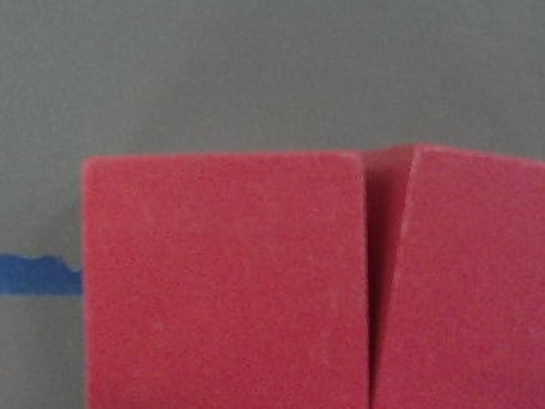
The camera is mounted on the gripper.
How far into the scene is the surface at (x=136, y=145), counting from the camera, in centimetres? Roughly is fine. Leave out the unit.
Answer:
17
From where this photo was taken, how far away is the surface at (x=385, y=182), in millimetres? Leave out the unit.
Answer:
140
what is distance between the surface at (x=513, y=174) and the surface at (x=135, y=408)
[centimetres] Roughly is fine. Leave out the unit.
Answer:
8
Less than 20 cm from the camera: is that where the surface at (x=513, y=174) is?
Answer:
Yes.
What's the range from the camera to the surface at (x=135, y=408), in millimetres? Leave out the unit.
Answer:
127
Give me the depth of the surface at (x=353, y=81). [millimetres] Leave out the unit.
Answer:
177
